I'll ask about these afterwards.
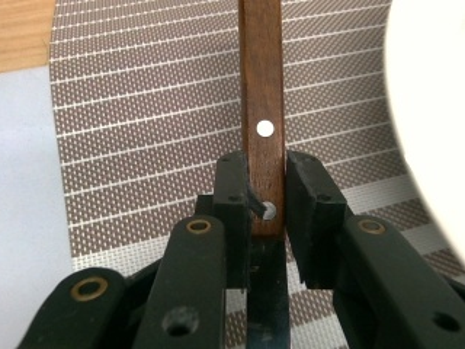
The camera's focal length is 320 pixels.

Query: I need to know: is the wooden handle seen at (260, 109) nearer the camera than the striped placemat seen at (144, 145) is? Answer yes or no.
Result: yes
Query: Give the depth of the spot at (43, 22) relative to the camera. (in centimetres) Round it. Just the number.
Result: 17
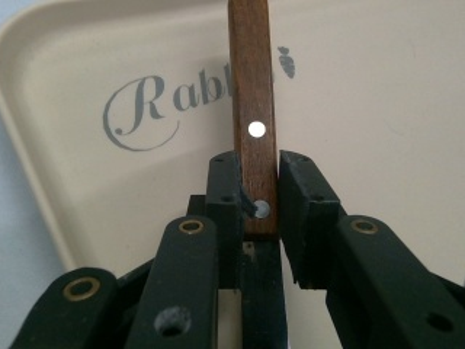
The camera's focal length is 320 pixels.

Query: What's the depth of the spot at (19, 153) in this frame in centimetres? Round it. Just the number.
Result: 9
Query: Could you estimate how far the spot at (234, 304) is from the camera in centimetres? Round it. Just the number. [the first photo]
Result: 11
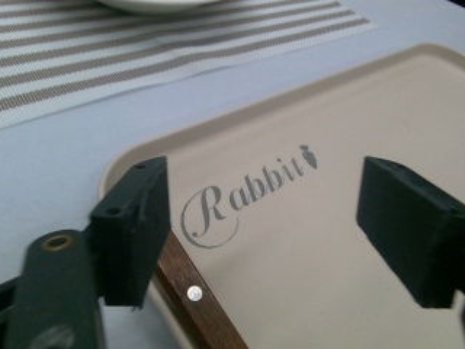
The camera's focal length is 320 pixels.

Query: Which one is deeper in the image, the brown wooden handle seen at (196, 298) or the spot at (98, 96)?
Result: spot at (98, 96)
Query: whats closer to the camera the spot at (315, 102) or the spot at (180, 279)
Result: spot at (180, 279)
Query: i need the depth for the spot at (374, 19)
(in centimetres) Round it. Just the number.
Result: 39
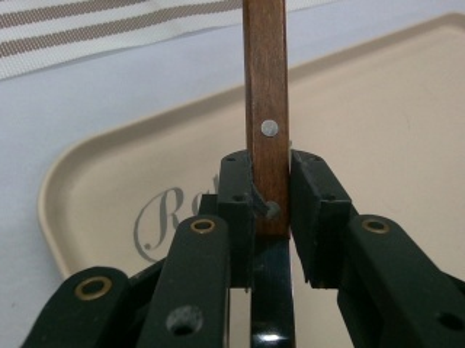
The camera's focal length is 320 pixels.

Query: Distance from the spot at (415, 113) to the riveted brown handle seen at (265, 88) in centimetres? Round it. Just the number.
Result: 17
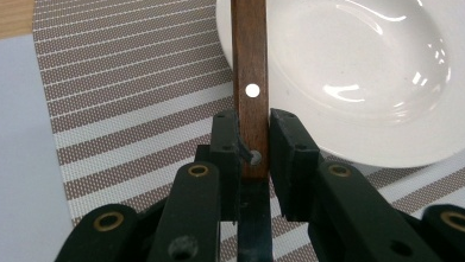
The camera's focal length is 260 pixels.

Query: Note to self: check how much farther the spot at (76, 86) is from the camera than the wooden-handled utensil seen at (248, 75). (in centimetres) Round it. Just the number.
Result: 8
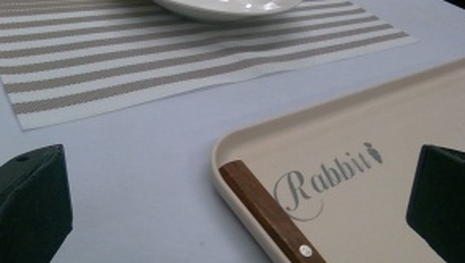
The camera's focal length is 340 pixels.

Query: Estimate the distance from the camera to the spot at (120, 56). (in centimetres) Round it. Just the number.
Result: 27
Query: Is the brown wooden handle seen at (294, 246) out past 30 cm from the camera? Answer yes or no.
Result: no
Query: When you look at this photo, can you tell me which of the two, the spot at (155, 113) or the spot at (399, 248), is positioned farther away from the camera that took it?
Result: spot at (155, 113)
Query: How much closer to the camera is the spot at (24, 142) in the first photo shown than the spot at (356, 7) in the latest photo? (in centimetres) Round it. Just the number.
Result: 37
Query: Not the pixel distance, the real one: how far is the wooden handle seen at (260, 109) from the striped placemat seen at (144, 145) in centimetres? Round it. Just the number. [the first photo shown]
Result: 6
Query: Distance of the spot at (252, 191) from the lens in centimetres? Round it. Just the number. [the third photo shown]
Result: 18
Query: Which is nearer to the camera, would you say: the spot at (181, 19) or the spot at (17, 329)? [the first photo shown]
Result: spot at (17, 329)
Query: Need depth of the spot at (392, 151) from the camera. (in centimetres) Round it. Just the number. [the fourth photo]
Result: 20
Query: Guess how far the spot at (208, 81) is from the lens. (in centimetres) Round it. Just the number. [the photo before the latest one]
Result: 20
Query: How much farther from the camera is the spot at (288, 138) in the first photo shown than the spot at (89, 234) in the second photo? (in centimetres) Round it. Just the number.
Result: 4
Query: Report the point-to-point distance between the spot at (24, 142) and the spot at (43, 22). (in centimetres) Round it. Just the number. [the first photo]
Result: 8
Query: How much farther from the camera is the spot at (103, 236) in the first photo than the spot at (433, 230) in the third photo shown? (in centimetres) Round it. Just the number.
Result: 5
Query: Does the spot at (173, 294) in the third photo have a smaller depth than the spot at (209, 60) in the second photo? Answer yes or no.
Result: yes
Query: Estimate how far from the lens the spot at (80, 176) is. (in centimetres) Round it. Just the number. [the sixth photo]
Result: 18
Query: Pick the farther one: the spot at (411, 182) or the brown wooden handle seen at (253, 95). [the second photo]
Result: spot at (411, 182)
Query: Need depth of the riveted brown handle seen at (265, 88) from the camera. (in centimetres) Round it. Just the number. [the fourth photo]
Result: 10
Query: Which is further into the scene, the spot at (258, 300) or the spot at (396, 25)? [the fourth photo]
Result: spot at (396, 25)
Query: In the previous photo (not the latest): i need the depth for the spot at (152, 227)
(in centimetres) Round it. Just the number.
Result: 7
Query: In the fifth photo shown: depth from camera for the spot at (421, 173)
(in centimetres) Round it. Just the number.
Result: 19
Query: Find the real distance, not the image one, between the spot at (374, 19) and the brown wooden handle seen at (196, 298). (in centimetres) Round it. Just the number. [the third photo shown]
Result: 41
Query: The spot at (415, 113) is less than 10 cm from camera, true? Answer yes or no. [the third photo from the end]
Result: no
